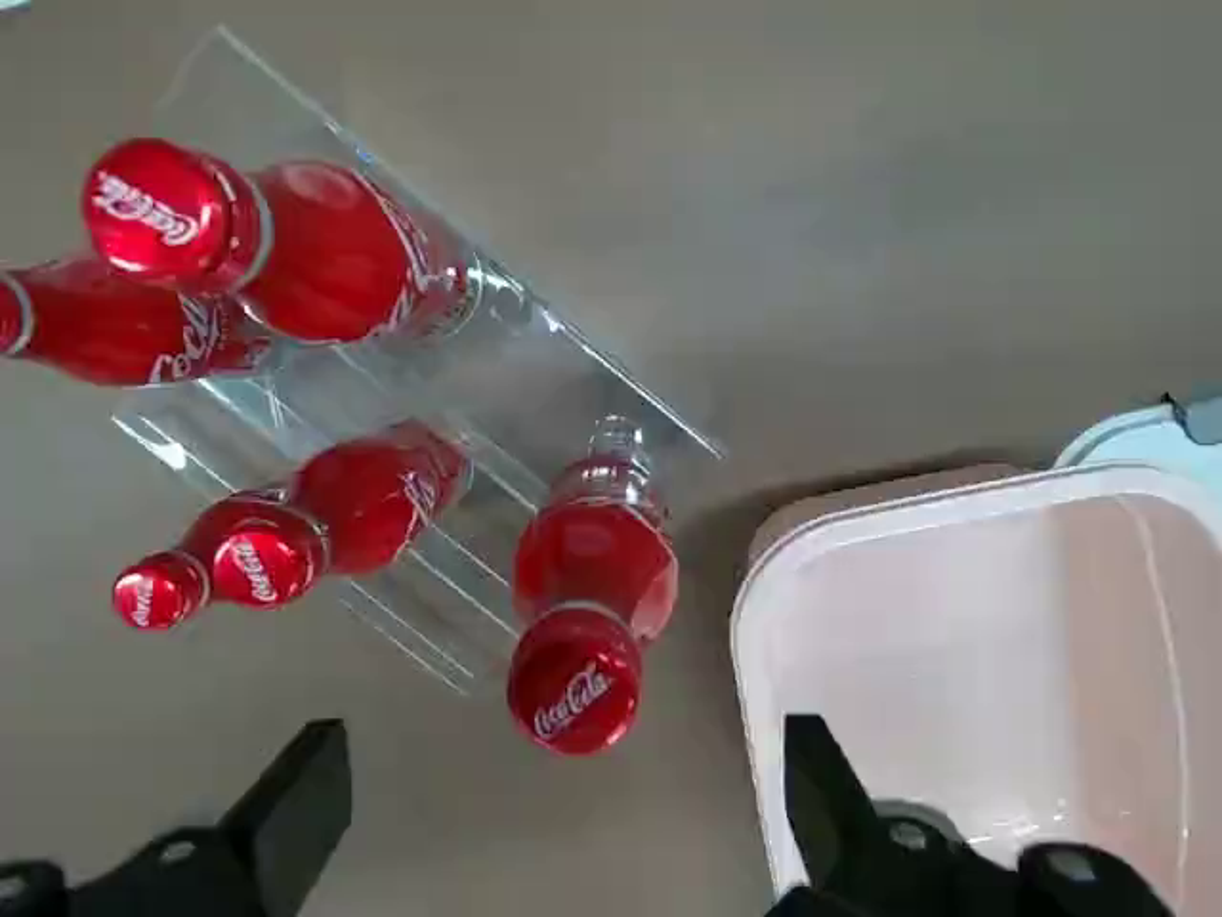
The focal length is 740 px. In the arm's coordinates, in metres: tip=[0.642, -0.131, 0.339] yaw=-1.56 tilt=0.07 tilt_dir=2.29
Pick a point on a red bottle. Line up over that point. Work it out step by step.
Red bottle: pixel (312, 243)
Where the gripper would land: (572, 720)
Gap right in the picture ≈ -0.067 m
Gap up in the picture ≈ 0.103 m
Picture right, in the arm's axes = (cos(yaw), sin(yaw)) = (cos(-1.56), sin(-1.56)) = (0.011, -1.000)
Picture up, in the arm's axes = (-sin(yaw), cos(yaw)) = (1.000, 0.011)
Move = gap right · picture right + gap up · picture up = -0.067 · (0.011, -1.000) + 0.103 · (1.000, 0.011) = (0.102, 0.068) m
Target = tip + move = (0.642, -0.131) + (0.102, 0.068) = (0.744, -0.063) m
Length of the move = √(0.102² + 0.068²) = 0.123 m
Lined up already (within 0.02 m)? 0.123 ≥ 0.02, so no
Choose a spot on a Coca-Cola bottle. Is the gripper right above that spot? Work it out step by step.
Coca-Cola bottle: pixel (363, 497)
Where the gripper would land: (572, 720)
Gap right in the picture ≈ -0.089 m
Gap up in the picture ≈ 0.023 m
Picture right, in the arm's axes = (cos(yaw), sin(yaw)) = (cos(-1.56), sin(-1.56)) = (0.011, -1.000)
Picture up, in the arm's axes = (-sin(yaw), cos(yaw)) = (1.000, 0.011)
Move = gap right · picture right + gap up · picture up = -0.089 · (0.011, -1.000) + 0.023 · (1.000, 0.011) = (0.022, 0.089) m
Target = tip + move = (0.642, -0.131) + (0.022, 0.089) = (0.664, -0.042) m
Length of the move = √(0.022² + 0.089²) = 0.092 m
Lined up (within 0.02 m)? 0.092 ≥ 0.02, so no
